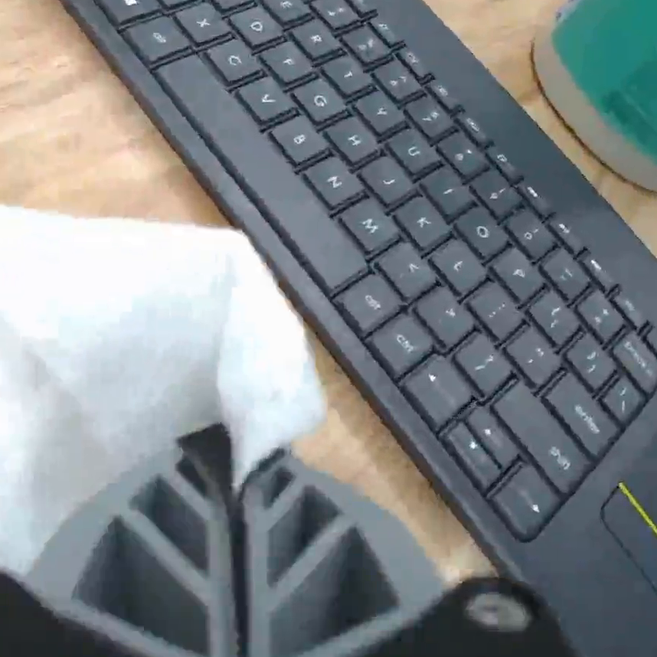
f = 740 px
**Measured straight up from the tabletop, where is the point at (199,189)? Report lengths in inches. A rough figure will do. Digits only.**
0

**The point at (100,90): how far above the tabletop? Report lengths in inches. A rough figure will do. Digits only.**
0

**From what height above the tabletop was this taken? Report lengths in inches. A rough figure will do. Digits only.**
7

